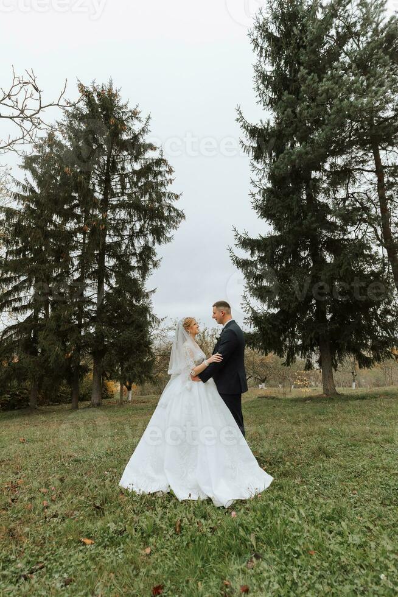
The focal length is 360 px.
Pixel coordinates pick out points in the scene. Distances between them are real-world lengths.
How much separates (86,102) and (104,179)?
184 inches

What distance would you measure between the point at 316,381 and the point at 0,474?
55735 millimetres

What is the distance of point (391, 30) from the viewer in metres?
14.1

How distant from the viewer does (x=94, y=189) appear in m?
19.5

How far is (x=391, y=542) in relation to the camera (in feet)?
9.57

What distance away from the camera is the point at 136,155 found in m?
20.7

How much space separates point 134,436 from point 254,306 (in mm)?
7802

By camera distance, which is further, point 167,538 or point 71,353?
point 71,353

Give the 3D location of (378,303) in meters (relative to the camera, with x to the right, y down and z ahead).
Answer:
(7.26, 0.19, 14.39)

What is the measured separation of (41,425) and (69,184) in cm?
1234

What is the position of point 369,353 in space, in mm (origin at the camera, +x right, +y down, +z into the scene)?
(7382, 2355, 15352)

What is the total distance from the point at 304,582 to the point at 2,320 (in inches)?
850

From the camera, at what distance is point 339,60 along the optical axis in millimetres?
15328

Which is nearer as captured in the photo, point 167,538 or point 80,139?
point 167,538

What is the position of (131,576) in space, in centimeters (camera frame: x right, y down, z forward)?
(-53, 219, 280)

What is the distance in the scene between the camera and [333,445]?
653 centimetres

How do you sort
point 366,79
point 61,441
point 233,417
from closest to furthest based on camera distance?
point 233,417 < point 61,441 < point 366,79

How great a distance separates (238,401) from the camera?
17.0 feet

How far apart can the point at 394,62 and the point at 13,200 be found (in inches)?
759

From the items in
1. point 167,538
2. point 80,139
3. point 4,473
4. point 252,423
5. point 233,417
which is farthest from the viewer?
point 80,139

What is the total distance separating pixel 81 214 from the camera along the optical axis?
19.4 metres

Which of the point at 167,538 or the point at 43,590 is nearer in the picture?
the point at 43,590

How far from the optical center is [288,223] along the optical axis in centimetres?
1523
